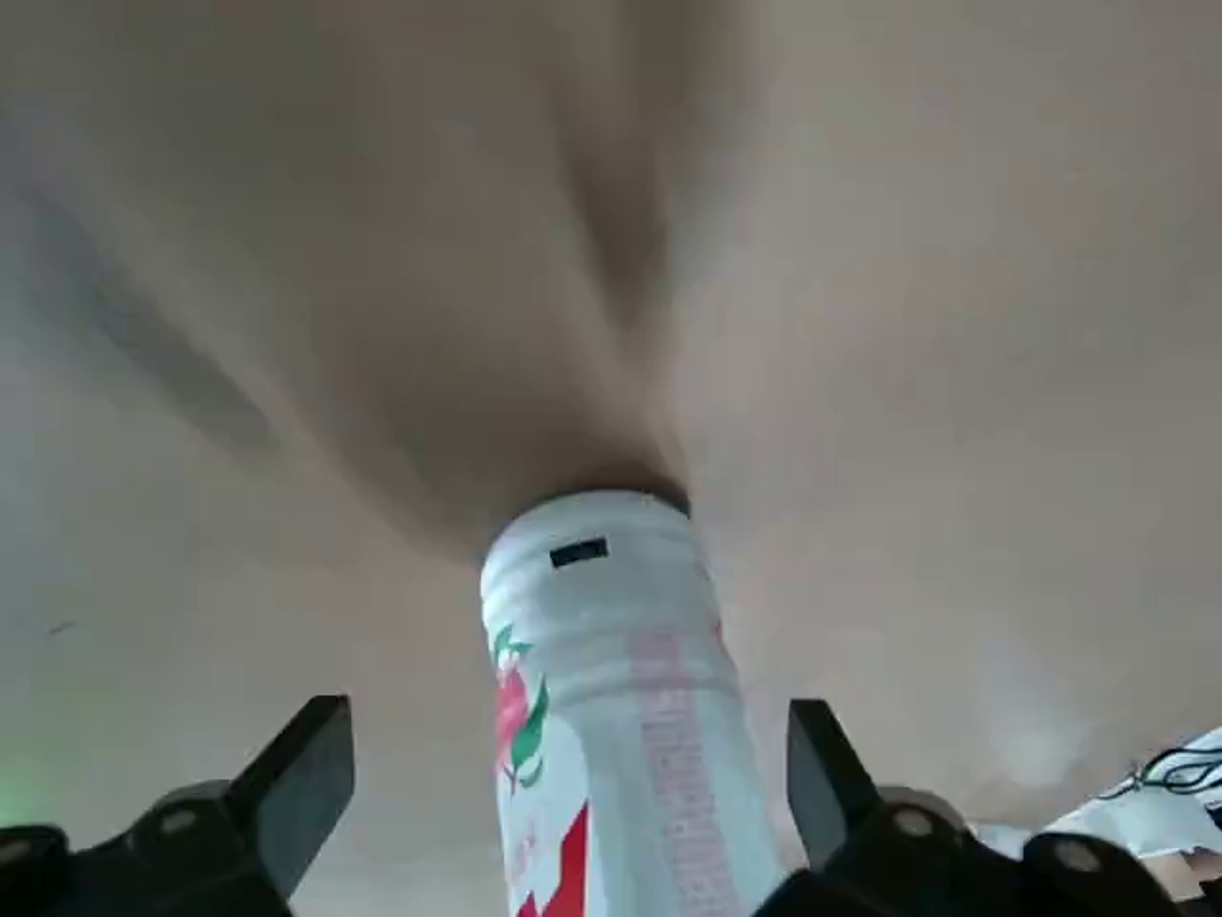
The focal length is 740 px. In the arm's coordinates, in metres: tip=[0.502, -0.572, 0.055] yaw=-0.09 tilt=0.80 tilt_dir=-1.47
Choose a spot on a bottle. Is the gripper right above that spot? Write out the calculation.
Bottle: pixel (623, 725)
Where the gripper would land: (545, 517)
Offset right in the image: about 0.009 m
Offset up in the image: about -0.004 m
Image right, in the arm's axes = (cos(yaw), sin(yaw)) = (cos(-0.09), sin(-0.09)) = (0.996, -0.090)
Image up, in the arm's axes = (-sin(yaw), cos(yaw)) = (0.090, 0.996)
Move = offset right * image right + offset up * image up = 0.009 * (0.996, -0.090) + (-0.004) * (0.090, 0.996) = (0.009, -0.005) m
Goal = tip + move = (0.502, -0.572) + (0.009, -0.005) = (0.511, -0.577) m
Distance to move = sqrt(0.009^2 + (-0.005)^2) = 0.010 m
Lined up (within 0.02 m)? 0.010 < 0.02, so yes
